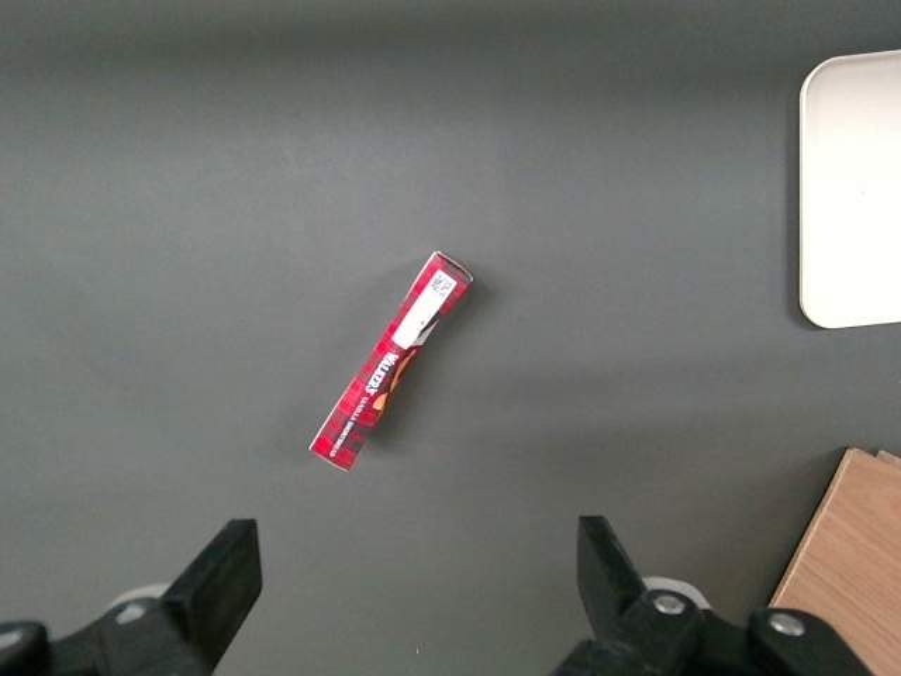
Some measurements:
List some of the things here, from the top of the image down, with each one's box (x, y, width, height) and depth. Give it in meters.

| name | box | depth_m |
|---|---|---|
| white plastic tray | [800, 51, 101, 277] | 0.529 |
| red plaid box | [310, 252, 163, 218] | 0.479 |

